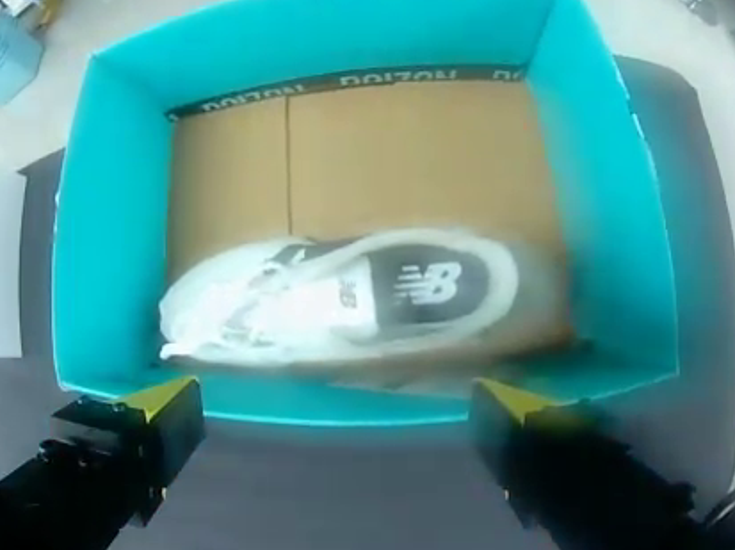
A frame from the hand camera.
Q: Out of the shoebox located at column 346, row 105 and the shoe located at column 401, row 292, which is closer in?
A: The shoe
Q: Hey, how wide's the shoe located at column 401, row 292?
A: Approximately 7.9 centimetres
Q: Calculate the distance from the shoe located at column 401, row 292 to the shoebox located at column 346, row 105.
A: Approximately 21.2 centimetres
